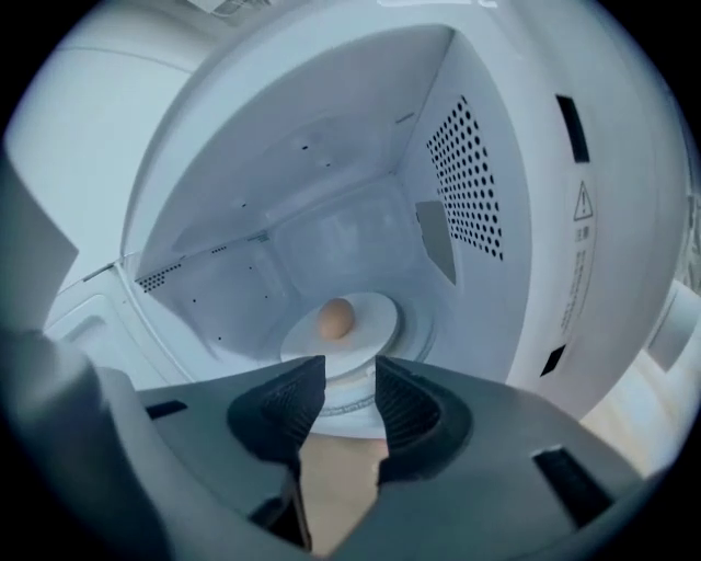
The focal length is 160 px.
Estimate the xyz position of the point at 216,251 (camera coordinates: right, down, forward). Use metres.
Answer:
(-0.200, -0.040, 0.207)

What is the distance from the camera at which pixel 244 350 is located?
213 millimetres

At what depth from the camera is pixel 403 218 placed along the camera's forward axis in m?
0.266

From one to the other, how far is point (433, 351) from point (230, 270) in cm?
29.8

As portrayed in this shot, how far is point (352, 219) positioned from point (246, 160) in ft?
0.667

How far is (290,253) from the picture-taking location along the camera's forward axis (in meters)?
0.330

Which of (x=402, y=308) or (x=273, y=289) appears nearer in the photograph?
(x=402, y=308)

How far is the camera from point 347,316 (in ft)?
0.588

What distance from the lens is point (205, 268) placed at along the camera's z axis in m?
0.189

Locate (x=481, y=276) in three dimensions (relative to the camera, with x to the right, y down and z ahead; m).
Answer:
(0.073, -0.001, 0.078)

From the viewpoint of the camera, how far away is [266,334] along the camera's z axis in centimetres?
25.9

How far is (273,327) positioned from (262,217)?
0.624 feet

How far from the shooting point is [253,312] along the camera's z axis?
25.7cm

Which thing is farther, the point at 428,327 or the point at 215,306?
the point at 215,306

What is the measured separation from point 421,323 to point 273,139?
0.706 ft

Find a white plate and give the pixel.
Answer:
(367,330)

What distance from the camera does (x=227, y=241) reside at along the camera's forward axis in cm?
22.1

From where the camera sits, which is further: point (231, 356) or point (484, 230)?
point (231, 356)
